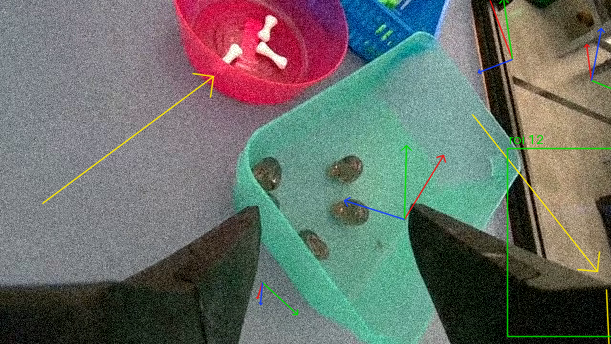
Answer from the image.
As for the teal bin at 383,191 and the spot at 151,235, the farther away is the teal bin at 383,191.
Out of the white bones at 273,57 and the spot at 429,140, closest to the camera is the white bones at 273,57.
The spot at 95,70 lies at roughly 7.3 inches from the camera.
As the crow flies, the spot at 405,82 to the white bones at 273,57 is 4.5 inches.
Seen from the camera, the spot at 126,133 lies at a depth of 7.2 inches.
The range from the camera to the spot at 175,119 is 7.7 inches.
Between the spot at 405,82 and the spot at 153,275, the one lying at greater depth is the spot at 405,82.
